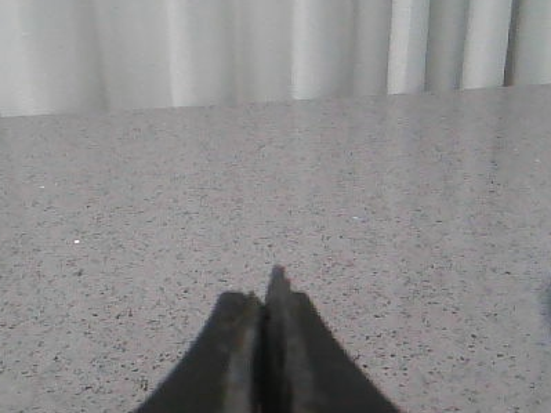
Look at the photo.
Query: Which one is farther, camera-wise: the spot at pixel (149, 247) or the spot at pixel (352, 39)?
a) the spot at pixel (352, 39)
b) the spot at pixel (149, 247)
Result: a
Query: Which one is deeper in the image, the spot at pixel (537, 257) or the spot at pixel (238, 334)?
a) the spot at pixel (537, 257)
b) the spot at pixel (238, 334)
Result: a
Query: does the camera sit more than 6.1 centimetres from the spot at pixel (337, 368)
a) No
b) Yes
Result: b
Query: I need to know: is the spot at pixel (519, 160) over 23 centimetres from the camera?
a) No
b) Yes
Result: b
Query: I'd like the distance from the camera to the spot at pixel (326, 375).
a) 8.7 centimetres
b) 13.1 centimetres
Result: a
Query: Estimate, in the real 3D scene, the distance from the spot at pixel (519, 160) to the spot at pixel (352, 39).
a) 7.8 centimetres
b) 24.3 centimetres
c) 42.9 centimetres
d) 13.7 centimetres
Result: b
